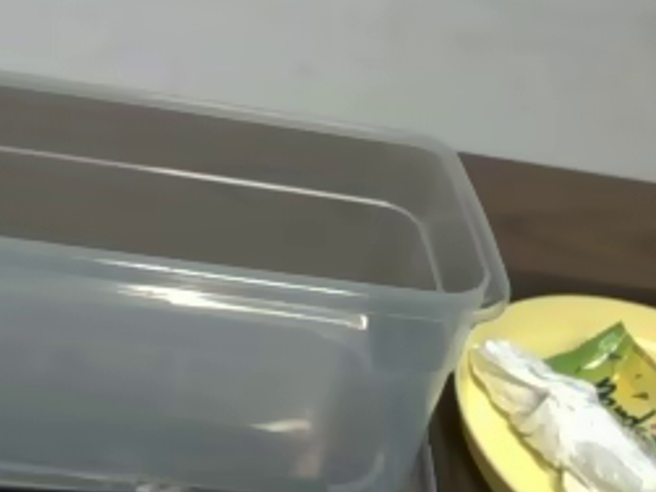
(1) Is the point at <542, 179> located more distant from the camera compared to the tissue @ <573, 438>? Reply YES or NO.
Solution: YES
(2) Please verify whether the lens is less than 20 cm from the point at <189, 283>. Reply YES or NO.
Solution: NO
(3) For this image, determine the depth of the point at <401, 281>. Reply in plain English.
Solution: Looking through the camera, the point at <401, 281> is about 37.7 cm away.
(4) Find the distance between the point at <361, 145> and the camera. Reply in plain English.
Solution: The camera sees the point at <361, 145> at a depth of 37.3 cm.
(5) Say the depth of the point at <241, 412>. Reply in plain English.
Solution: From where the picture was taken, the point at <241, 412> is about 28.2 cm away.
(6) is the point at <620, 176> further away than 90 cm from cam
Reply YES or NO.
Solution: NO
